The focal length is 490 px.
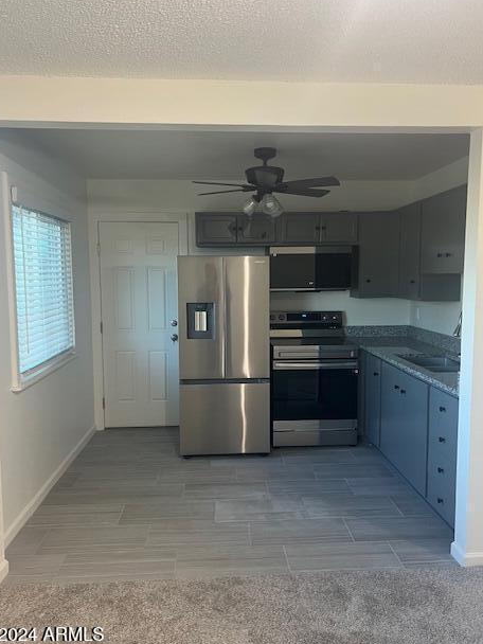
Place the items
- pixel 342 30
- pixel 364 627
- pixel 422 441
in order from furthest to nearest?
pixel 422 441
pixel 364 627
pixel 342 30

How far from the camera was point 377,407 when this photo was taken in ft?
13.1

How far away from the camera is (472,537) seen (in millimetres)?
2506

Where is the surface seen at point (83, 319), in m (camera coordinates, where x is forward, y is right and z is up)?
(4.42, -1.42, 0.02)

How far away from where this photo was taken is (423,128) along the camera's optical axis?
7.69ft

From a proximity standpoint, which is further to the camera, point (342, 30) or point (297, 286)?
point (297, 286)

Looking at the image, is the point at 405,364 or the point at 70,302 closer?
the point at 405,364

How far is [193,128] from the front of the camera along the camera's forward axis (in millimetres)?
2311

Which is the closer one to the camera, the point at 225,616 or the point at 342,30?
the point at 342,30

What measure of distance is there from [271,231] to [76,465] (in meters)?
2.58

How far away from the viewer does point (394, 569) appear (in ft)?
8.19

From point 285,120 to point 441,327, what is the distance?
8.66 feet

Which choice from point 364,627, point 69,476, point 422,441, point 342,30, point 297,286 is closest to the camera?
point 342,30

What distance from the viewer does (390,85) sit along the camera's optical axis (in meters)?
2.28

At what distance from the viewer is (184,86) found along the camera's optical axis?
87.5 inches

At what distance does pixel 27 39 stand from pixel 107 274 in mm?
2986

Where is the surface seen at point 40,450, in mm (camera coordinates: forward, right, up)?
(3331, -1361, -873)

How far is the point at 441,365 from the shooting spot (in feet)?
12.3

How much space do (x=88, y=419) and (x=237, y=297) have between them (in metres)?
1.89

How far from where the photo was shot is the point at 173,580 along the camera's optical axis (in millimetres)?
2413

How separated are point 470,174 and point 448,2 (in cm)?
102

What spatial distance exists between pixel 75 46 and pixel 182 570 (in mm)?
2428

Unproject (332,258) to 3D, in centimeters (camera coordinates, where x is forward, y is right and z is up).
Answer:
(450, 83, 58)
